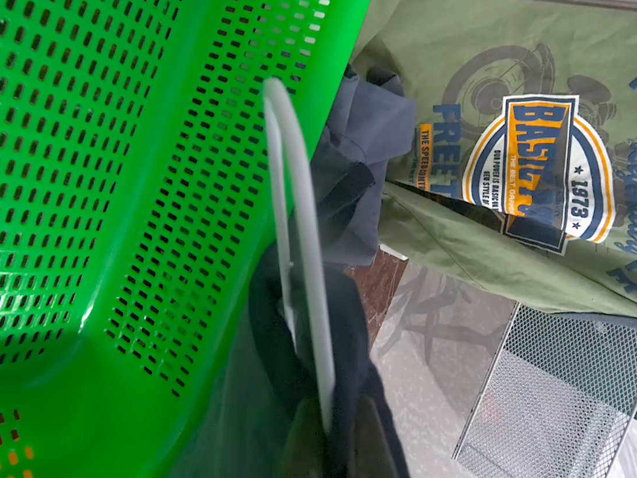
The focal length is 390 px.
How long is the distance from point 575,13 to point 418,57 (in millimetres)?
130

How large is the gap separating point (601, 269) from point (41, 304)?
1.485 feet

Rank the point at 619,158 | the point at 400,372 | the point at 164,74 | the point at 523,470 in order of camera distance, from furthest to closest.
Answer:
the point at 400,372, the point at 523,470, the point at 619,158, the point at 164,74

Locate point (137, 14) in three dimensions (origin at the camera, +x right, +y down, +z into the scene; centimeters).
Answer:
(-10.2, -12.0, 21.5)

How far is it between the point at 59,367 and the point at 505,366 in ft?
1.91

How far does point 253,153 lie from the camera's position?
0.755ft

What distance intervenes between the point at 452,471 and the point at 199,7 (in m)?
0.79

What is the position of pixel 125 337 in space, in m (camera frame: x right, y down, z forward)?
(-0.123, 0.058, 0.265)

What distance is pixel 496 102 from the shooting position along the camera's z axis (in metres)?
0.35

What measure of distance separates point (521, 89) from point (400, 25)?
125 millimetres

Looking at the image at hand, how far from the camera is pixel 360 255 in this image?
389 mm

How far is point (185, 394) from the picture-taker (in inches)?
9.59

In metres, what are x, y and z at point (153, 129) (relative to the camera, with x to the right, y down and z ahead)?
(-0.103, -0.065, 0.245)

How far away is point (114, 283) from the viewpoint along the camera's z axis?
0.861 ft

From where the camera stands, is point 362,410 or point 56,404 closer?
point 362,410

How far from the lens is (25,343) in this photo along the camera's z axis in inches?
9.65

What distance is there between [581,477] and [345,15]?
0.72 metres

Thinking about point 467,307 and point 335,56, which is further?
point 467,307

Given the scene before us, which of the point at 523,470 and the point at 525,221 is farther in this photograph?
the point at 523,470

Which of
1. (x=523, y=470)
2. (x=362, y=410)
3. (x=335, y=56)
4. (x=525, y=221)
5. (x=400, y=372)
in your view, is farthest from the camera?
(x=400, y=372)

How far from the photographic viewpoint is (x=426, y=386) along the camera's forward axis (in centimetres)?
77.0

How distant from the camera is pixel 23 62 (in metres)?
0.18

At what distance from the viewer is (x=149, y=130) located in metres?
0.24
